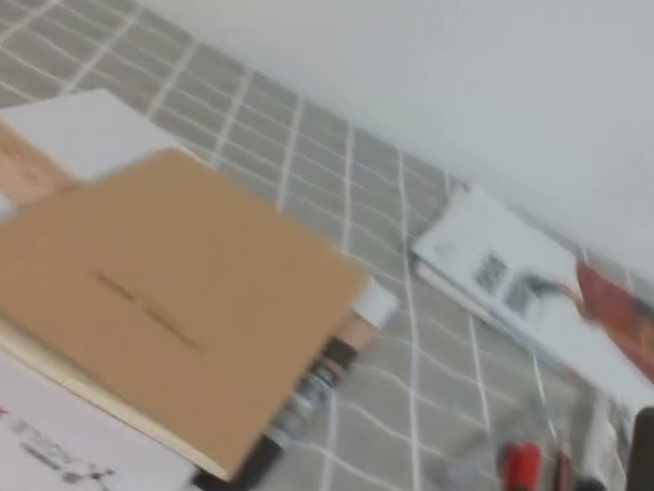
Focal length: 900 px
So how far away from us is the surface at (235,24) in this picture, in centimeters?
around 73.9 cm
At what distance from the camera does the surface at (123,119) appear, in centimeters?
around 55.5 cm
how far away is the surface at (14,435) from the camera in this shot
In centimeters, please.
around 31.5 cm
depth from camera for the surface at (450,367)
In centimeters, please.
around 51.1 cm
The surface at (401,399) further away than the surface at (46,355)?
yep
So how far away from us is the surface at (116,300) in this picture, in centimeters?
around 38.2 cm
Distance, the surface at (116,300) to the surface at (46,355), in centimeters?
around 4.6 cm
